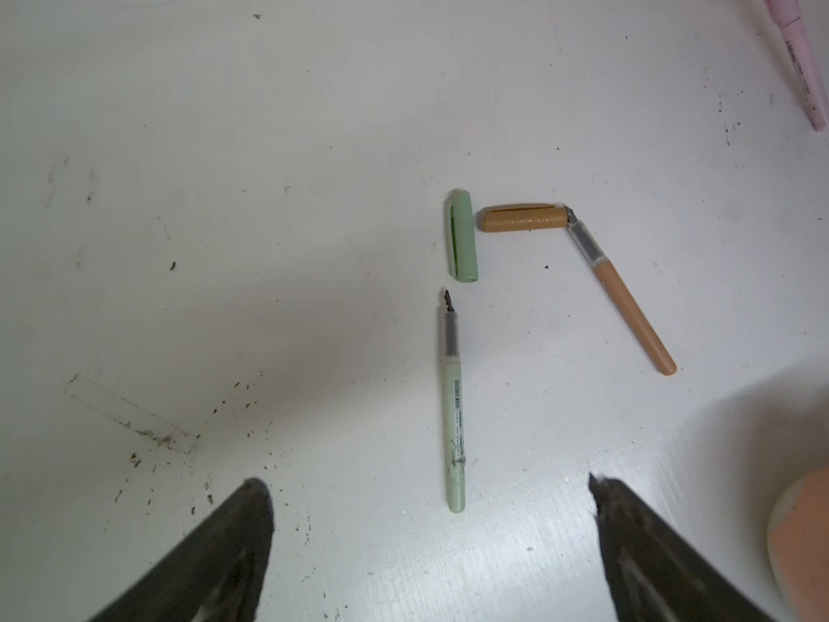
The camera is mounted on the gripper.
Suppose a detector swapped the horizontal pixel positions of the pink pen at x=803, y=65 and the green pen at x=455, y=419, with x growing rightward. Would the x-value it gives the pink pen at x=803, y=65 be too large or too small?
Too small
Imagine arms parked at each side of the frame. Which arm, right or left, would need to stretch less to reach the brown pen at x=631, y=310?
Right
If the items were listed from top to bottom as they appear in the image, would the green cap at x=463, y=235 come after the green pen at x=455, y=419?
No
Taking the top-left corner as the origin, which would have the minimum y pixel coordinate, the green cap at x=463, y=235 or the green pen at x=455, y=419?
The green cap
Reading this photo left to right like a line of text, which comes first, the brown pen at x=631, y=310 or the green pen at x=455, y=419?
The green pen
